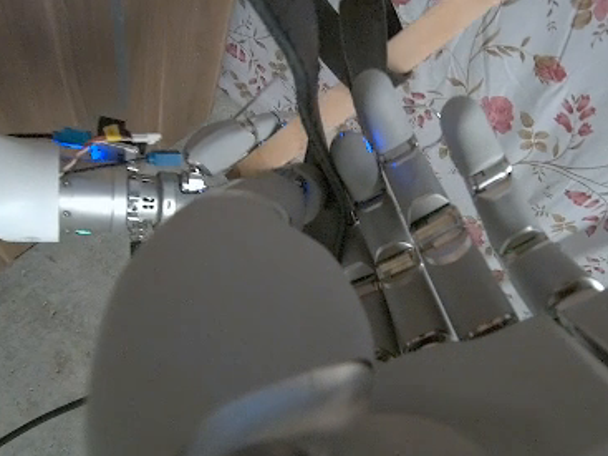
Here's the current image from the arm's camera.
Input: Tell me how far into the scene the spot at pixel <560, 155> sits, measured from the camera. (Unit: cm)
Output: 55cm
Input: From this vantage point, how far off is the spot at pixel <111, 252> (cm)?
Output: 79cm
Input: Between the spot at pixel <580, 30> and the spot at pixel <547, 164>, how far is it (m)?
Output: 0.19m
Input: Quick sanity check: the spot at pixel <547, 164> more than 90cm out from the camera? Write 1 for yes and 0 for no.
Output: 0
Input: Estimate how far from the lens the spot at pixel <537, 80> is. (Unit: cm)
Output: 52cm
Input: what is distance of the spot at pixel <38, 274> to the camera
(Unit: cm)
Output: 75cm
